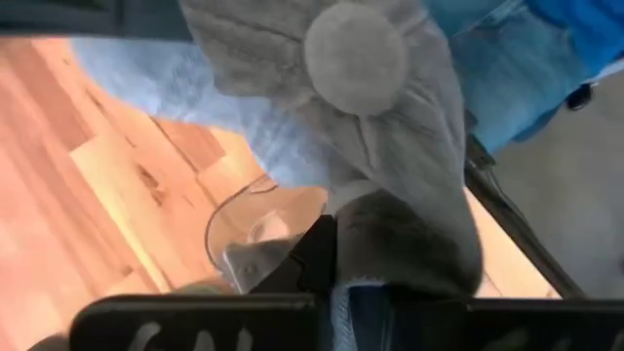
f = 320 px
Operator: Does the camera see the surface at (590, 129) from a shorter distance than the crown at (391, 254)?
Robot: No.
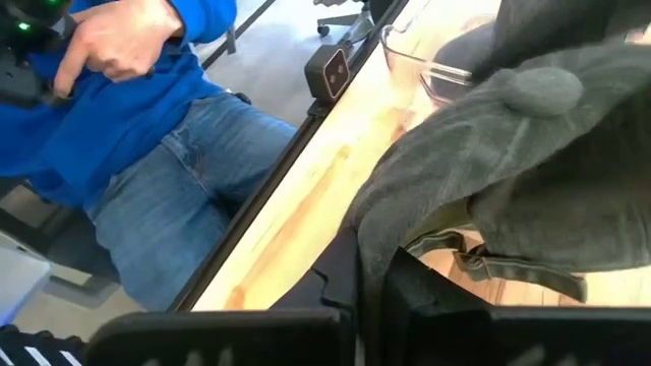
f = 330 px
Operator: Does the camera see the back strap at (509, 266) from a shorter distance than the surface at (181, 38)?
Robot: Yes.
